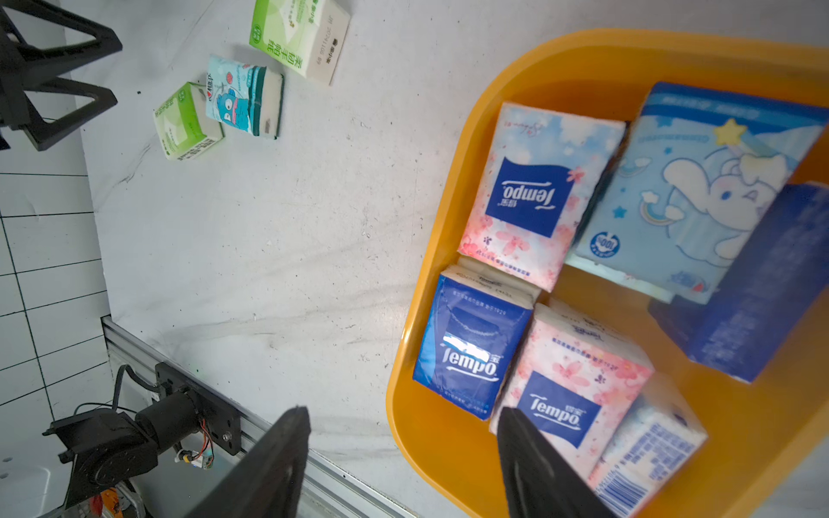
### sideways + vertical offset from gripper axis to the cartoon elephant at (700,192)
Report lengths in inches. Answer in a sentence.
To center the cartoon elephant at (700,192) on the tool axis, the gripper moves 4.5 inches right and 2.3 inches up.

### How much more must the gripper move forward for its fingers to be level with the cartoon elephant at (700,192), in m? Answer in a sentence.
The along-axis distance from the fingertips to the cartoon elephant at (700,192) works out to 0.050 metres.

